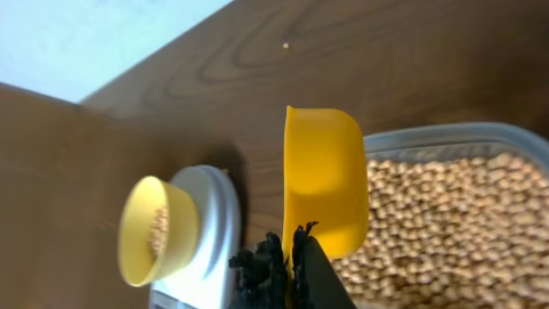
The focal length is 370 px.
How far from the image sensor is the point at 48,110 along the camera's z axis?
3.468ft

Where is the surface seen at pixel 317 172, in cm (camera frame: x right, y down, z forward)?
(1.5, 0.6, 13.0)

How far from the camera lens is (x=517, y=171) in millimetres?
192

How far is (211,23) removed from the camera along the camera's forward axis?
22.99 inches

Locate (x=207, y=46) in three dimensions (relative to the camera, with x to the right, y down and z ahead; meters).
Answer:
(-0.106, -0.171, 0.577)

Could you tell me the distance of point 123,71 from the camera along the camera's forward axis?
844mm

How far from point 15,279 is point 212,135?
2.717 feet

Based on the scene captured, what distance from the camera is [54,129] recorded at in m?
1.062

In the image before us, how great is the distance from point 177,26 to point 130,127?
8.95 inches

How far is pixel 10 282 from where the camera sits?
3.171ft

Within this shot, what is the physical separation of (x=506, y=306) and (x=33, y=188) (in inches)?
44.78

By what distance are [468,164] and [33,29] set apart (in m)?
0.782

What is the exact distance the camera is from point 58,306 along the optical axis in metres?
0.809

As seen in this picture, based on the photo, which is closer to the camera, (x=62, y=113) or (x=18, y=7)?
(x=18, y=7)

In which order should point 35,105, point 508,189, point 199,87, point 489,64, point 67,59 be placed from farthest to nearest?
point 35,105 > point 67,59 > point 199,87 > point 489,64 > point 508,189

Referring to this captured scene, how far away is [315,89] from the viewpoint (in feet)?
1.259

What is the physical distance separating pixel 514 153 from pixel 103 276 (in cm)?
68.6

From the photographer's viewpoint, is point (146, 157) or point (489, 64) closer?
point (489, 64)

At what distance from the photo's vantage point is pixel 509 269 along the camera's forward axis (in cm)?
18.8

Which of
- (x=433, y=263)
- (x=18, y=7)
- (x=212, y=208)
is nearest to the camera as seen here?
(x=433, y=263)

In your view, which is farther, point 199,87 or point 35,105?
point 35,105

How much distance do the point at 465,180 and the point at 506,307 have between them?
0.219 feet

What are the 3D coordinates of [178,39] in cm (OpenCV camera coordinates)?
(-17.4, -20.9, 66.4)
